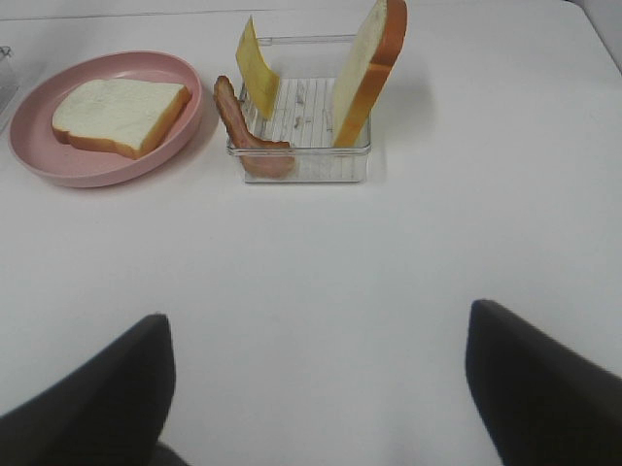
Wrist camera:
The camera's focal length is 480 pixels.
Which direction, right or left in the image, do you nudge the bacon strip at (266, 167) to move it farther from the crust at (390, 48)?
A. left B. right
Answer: A. left
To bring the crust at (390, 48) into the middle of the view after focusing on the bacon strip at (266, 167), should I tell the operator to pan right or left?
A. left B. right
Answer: B. right
